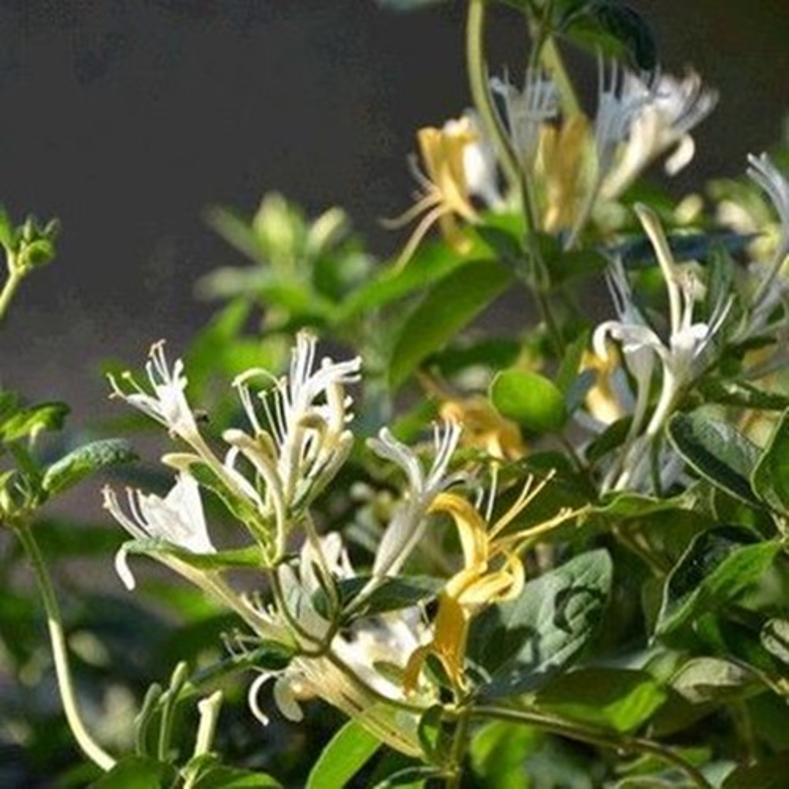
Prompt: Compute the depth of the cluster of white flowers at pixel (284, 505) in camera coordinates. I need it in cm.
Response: 68.7 centimeters.

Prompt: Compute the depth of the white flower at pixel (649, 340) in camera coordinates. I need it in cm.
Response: 74.0 centimeters.

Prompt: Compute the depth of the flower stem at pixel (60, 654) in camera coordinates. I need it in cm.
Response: 75.0 centimeters.

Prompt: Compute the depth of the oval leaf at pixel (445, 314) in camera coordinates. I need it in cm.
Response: 92.4 centimeters.

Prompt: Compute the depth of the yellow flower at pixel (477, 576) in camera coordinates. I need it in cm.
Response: 71.6 centimeters.

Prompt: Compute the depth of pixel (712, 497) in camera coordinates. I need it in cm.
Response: 76.6 centimeters.

